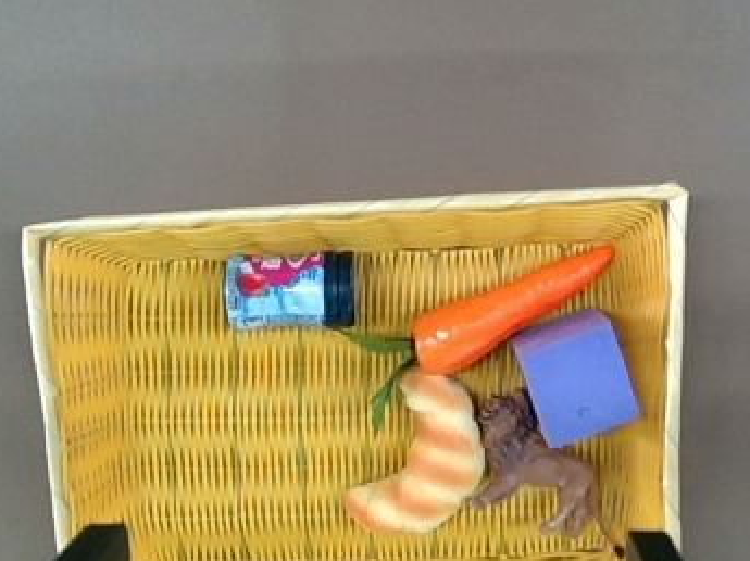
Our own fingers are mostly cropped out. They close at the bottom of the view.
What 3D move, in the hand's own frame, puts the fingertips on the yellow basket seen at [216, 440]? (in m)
0.138 m left; 0.120 m down; 0.393 m forward

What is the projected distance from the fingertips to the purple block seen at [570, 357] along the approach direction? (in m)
approx. 0.346 m

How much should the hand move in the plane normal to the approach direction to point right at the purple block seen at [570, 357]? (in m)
0.092 m right; 0.051 m down

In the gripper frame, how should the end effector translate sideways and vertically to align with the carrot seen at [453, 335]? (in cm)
2.1 cm right; 3.9 cm down

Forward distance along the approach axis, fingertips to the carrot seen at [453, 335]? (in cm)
approx. 35.5 cm

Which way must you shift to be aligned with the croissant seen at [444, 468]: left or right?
right

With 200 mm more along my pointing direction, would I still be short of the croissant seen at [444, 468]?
yes

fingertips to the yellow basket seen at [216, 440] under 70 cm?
yes

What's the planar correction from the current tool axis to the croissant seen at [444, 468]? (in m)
0.016 m right; 0.127 m down

